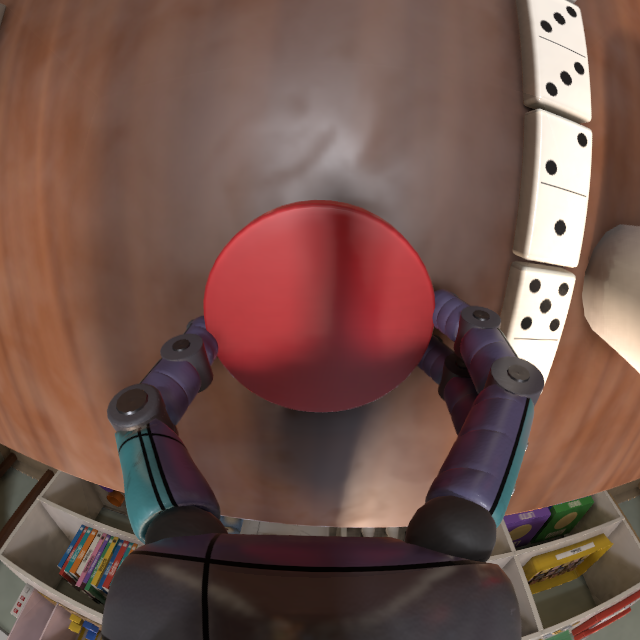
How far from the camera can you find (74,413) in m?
0.141

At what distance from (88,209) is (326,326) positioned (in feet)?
0.339

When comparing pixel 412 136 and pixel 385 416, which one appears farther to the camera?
pixel 385 416

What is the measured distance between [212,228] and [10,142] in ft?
0.397

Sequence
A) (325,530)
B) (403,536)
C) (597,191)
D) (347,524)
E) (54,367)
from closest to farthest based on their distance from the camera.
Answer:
1. (597,191)
2. (54,367)
3. (347,524)
4. (325,530)
5. (403,536)

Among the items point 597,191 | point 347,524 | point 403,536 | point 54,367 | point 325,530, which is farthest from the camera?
point 403,536

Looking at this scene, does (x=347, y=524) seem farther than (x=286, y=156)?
Yes

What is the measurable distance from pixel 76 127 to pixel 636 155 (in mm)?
231

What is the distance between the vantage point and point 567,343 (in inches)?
4.45

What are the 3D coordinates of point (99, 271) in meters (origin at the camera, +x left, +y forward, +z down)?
(0.088, 0.110, -0.019)

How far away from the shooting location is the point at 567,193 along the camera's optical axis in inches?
3.21

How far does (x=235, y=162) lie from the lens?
0.095 meters

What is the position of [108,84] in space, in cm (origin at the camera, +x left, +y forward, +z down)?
(7.9, 8.2, -8.8)

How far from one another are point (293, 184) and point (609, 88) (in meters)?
0.138

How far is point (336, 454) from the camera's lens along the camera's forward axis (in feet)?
0.451

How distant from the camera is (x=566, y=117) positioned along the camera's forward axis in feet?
0.249

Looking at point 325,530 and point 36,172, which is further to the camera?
point 325,530

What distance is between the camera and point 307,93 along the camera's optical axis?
86 mm

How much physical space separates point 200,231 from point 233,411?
0.074 meters

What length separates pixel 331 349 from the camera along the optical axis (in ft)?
0.296

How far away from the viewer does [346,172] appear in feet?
0.312

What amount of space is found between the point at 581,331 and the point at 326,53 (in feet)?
0.479

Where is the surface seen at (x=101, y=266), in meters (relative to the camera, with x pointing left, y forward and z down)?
(0.087, 0.109, -0.021)
